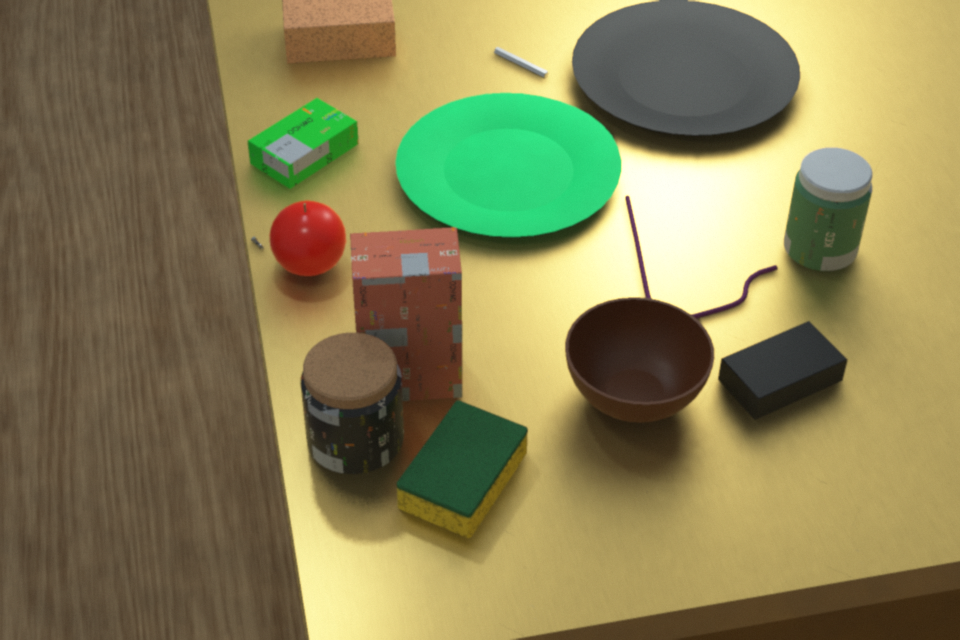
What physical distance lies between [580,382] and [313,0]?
0.688 m

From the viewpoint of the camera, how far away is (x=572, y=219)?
1.677 metres

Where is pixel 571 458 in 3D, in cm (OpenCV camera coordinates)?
(8.4, 12.7, 146.4)

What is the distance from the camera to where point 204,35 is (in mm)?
3282

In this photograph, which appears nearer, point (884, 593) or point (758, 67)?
point (884, 593)

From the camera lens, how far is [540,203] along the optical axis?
171.1 centimetres

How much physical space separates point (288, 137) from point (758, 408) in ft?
1.975

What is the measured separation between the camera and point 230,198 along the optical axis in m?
2.919

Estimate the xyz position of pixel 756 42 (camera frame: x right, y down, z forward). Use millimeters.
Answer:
(330, -331, 1907)

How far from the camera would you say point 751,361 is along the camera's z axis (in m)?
1.510

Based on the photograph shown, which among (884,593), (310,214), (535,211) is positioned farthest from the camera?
(535,211)

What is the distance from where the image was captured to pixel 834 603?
0.998m

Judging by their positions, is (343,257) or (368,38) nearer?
(343,257)

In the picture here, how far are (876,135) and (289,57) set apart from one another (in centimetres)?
68.6

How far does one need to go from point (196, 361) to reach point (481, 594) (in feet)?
4.474

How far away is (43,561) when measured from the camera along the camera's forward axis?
7.676ft

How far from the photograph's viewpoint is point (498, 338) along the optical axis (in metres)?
1.573
